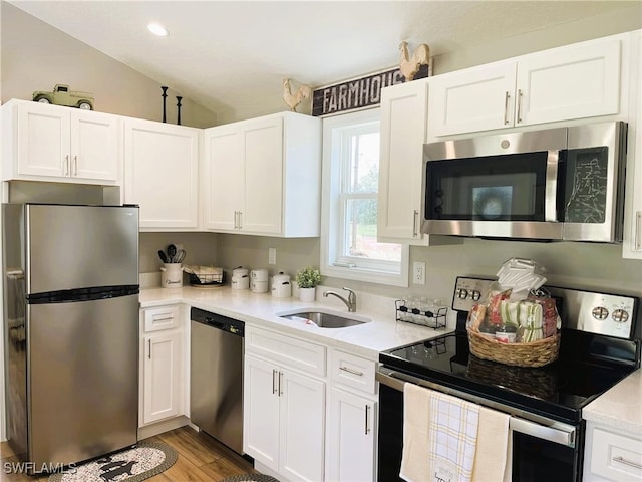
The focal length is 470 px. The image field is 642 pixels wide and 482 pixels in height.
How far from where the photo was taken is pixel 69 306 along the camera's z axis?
2.70m

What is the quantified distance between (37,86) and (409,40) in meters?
2.45

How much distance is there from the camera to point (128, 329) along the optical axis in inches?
116

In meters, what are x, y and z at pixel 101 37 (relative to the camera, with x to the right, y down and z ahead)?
(-1.49, -1.38, 3.20)

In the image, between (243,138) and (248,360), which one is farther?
(243,138)

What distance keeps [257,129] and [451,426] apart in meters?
2.24

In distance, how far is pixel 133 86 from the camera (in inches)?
140

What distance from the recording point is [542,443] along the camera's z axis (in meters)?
1.50

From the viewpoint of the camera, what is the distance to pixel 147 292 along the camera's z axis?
11.2 ft

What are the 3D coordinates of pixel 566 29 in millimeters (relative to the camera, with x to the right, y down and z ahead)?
(1084, -934, 2078)

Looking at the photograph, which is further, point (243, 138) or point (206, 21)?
point (243, 138)

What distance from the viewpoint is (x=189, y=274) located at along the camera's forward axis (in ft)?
12.8

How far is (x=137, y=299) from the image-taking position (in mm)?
2986

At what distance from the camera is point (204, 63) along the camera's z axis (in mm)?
3236

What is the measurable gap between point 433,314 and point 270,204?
1281mm

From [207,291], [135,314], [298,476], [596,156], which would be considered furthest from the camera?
[207,291]

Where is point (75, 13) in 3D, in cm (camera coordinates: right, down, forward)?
(-153, -142, 294)

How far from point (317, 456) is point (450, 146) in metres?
1.61

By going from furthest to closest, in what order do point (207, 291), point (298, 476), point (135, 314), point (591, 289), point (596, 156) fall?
1. point (207, 291)
2. point (135, 314)
3. point (298, 476)
4. point (591, 289)
5. point (596, 156)

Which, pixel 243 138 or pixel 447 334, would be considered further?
pixel 243 138

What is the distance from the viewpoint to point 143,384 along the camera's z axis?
3.07 metres

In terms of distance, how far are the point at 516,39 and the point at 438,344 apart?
1.49 metres

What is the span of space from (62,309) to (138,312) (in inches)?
18.0
